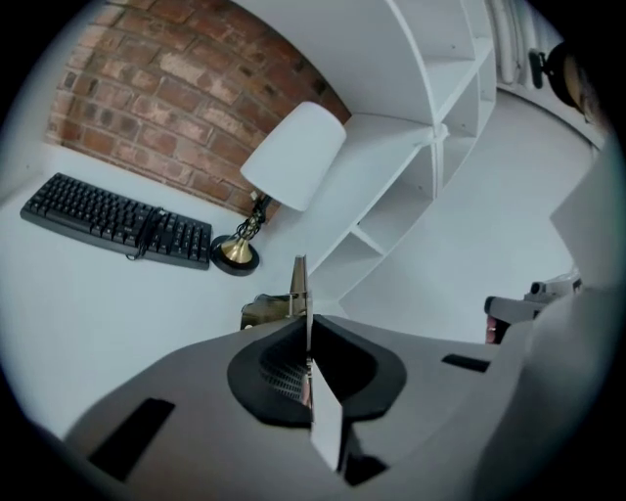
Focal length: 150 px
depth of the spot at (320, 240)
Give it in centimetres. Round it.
The camera is 29 centimetres from the spot at (320, 240).
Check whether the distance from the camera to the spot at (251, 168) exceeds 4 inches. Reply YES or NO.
YES
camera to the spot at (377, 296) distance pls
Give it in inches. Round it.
Estimated at 21 inches.
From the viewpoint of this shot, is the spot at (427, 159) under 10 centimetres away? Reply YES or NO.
NO
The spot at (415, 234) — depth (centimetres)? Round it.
53 centimetres or so.
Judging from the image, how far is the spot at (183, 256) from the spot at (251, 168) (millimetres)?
It's about 206 millimetres.
